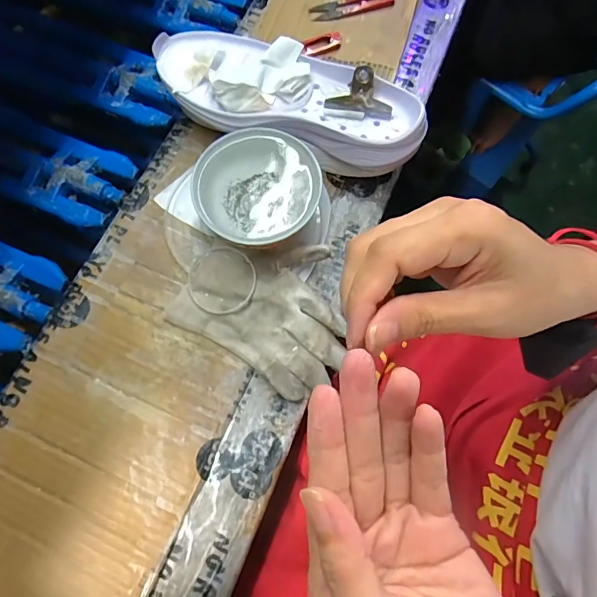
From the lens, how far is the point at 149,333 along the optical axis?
38.8cm

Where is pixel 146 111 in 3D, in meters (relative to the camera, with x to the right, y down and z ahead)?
(-0.180, -0.221, 0.497)

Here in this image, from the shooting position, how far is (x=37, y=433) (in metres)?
0.366

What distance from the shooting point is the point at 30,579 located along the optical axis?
0.343 metres

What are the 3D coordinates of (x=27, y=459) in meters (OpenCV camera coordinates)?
(-0.216, 0.127, 0.361)

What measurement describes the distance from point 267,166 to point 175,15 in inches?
12.26

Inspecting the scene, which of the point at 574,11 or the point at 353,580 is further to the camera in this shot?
the point at 574,11

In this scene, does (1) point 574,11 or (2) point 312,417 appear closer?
(2) point 312,417

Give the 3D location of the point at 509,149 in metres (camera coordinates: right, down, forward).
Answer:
(0.504, -0.360, 1.029)

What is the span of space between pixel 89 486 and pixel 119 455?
3.0cm

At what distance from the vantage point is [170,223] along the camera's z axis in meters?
0.416

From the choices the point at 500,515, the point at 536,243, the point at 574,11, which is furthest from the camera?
the point at 574,11

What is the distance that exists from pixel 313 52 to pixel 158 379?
1.230 feet

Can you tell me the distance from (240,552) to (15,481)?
185 mm

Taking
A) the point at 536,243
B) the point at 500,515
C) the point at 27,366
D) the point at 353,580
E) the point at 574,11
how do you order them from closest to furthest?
1. the point at 353,580
2. the point at 536,243
3. the point at 500,515
4. the point at 27,366
5. the point at 574,11

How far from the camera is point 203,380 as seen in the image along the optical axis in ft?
1.250

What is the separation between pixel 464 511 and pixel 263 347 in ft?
0.653

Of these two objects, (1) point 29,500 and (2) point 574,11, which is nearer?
(1) point 29,500

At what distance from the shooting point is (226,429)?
0.377 meters

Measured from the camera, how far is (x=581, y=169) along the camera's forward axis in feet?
4.235

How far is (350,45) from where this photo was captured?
1.556ft

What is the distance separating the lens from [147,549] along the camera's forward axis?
35.0cm

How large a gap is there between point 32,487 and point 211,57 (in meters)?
0.395
